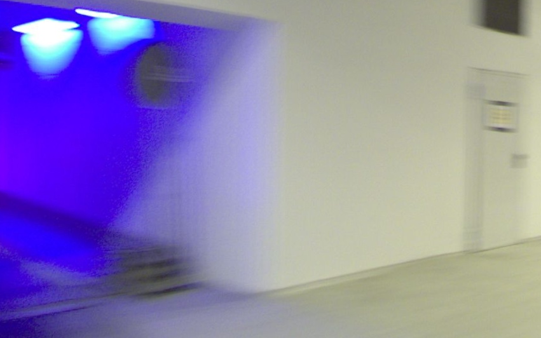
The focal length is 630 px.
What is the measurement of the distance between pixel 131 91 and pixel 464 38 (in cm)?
361

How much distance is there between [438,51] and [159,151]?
3.07 metres

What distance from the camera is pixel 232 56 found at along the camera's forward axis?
5732 millimetres

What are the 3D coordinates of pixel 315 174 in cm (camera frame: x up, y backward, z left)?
(-5, -567, -41)

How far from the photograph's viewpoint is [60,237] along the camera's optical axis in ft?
28.9

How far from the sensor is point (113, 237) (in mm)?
7800

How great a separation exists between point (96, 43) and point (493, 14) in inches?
192

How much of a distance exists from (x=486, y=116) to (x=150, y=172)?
12.5 ft

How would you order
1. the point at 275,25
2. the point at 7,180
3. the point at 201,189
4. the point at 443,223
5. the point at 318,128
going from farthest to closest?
1. the point at 7,180
2. the point at 443,223
3. the point at 201,189
4. the point at 318,128
5. the point at 275,25

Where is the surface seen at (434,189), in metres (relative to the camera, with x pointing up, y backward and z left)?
(-0.22, -6.62, -1.76)

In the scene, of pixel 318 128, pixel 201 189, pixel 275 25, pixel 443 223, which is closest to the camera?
pixel 275 25

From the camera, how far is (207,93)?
19.8ft

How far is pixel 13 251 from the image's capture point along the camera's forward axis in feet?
26.9

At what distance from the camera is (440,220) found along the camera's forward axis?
670 cm

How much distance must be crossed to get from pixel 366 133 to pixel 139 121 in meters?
2.63

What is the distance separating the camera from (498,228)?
727 cm

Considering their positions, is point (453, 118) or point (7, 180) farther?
point (7, 180)

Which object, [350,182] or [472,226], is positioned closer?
[350,182]

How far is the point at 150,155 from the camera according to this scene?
6976 millimetres

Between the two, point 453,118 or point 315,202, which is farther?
point 453,118

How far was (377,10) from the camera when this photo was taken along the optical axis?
597 centimetres

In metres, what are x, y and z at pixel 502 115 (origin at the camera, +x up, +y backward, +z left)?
(0.60, -7.22, -2.76)

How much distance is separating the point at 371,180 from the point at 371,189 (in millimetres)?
85
